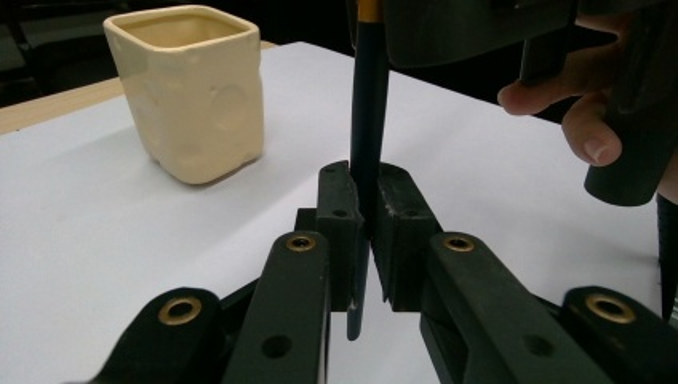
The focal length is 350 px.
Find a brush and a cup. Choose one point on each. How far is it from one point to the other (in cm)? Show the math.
Brush: at (368, 120), depth ~ 8.1 cm
Cup: at (192, 96), depth ~ 22.3 cm
Difference in the image plane ~ 11.1 cm
Depth difference = 22.3 - 8.1 = 14.2 cm
Total distance = sqrt(difference in the image plane**2 + depth difference**2) = sqrt(11.1**2 + 14.2**2) = 18.0 cm
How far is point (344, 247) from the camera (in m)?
0.08
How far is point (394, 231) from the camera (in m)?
0.08
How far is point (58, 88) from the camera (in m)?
0.83
